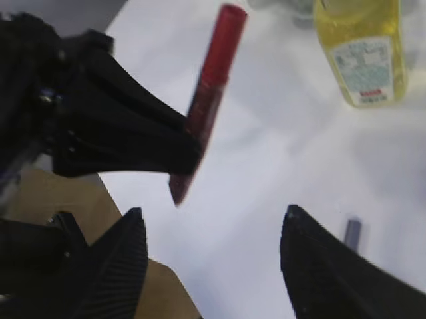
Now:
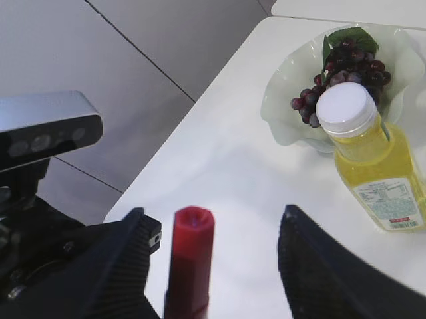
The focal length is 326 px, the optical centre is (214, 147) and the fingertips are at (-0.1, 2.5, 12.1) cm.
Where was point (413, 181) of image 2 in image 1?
[395, 45]
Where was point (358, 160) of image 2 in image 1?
[342, 12]
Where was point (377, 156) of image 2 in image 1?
[363, 7]
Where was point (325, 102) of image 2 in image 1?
out of view
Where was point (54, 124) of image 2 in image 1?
out of view
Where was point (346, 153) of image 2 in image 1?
[329, 2]
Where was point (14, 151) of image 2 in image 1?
out of view
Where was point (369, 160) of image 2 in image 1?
[354, 12]
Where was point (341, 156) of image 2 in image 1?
[322, 7]
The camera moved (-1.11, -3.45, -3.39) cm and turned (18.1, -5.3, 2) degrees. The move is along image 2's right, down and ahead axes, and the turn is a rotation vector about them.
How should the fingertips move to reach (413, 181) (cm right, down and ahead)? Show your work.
Match in image 1: (395, 45)
Lens distortion: small
With the camera's turn undone = (395, 45) rotated by (-18.1, 5.3, -2) degrees = (424, 142)
Disparity in y = 142 - 181 = -39 px
Pixels from centre = 142 - 147 = -5 px
Depth = (focal length · move down - pixels from centre · move ahead) / disparity = (326 · (-3.45) - (-5) · (-3.39)) / (-39) = (-1124.7 - 16.95) / (-39) = -1141.65 / (-39) = 29.3 cm
Right of the camera ≈ 17.7 cm
Down from the camera ≈ 3.1 cm
Offset = (right, down, depth) - fingertips = (17.7, 3.1, 29.3) - (-0.1, 2.5, 12.1) = (17.8, 0.6, 17.2) cm
Would the fingertips close on that exact spot? no
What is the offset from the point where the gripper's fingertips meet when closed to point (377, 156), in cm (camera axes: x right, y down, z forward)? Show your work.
Match in image 1: (363, 7)
Lens distortion: small
With the camera's turn undone = (363, 7) rotated by (-18.1, 5.3, -2) degrees = (384, 109)
Disparity in y = 109 - 156 = -47 px
Pixels from centre = 109 - 147 = -38 px
Depth = (focal length · move down - pixels from centre · move ahead) / disparity = (326 · (-3.45) - (-38) · (-3.39)) / (-47) = (-1124.7 - 128.82) / (-47) = -1253.52 / (-47) = 26.7 cm
Right of the camera ≈ 13.1 cm
Down from the camera ≈ 0.8 cm
Offset = (right, down, depth) - fingertips = (13.1, 0.8, 26.7) - (-0.1, 2.5, 12.1) = (13.2, -1.7, 14.6) cm
Would the fingertips close on that exact spot? no
